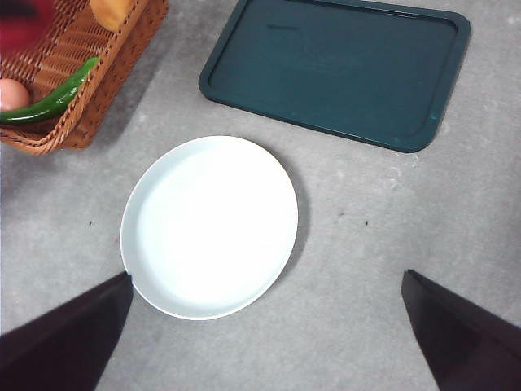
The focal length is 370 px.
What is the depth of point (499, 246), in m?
0.312
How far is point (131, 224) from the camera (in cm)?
39.4
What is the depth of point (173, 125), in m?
0.439
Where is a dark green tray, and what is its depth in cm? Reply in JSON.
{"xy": [337, 69], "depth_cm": 40.5}
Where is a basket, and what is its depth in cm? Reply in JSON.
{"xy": [77, 73], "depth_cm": 42.1}
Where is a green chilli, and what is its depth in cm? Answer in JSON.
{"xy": [50, 99], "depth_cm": 41.6}
